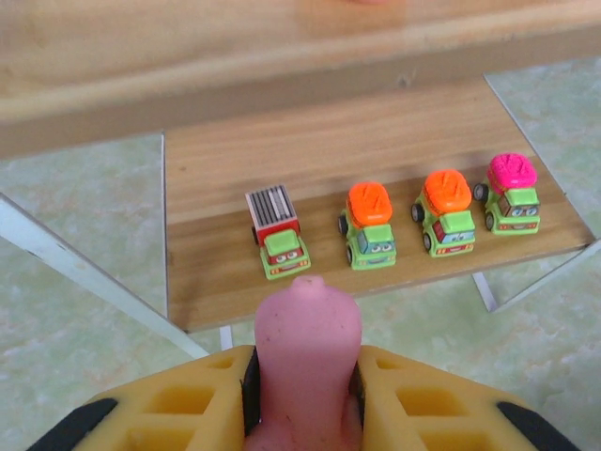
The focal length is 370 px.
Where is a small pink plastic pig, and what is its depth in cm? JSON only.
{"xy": [307, 324], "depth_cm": 7.4}
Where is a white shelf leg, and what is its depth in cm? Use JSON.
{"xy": [25, 232], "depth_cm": 10.8}
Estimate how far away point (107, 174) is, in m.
0.495
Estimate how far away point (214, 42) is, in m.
0.091
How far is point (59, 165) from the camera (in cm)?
50.4
